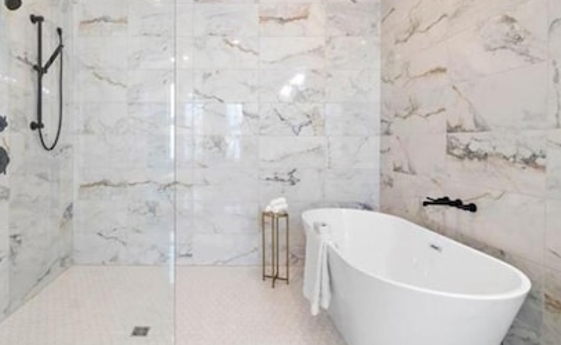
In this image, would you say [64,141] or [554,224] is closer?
[554,224]

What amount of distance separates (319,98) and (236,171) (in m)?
0.95

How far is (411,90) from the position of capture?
8.35 feet

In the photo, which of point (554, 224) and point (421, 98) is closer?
point (554, 224)

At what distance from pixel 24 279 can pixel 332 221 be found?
2055mm

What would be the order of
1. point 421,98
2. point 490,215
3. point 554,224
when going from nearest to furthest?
1. point 554,224
2. point 490,215
3. point 421,98

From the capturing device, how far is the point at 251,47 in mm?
2723

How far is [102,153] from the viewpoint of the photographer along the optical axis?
212 cm

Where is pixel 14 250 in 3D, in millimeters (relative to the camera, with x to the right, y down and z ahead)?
(-1534, 451, 1692)

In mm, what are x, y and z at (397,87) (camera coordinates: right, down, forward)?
(876, -679, 2712)

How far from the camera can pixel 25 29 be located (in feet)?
5.24

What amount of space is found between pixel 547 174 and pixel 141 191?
2.15 metres

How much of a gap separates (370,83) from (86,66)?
2269 millimetres

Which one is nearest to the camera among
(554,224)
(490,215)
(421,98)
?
(554,224)

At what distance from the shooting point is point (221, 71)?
2.70 m

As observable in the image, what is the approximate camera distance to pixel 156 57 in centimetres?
220

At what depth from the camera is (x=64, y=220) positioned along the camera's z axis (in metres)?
2.00

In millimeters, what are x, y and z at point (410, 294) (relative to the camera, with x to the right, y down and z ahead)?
(460, 445, 1385)

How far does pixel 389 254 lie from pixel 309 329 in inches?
30.3

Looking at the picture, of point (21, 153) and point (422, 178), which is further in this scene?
point (422, 178)

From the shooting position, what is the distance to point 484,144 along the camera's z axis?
1940 millimetres

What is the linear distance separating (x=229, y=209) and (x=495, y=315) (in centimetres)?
191

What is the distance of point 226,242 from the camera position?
2.86 metres
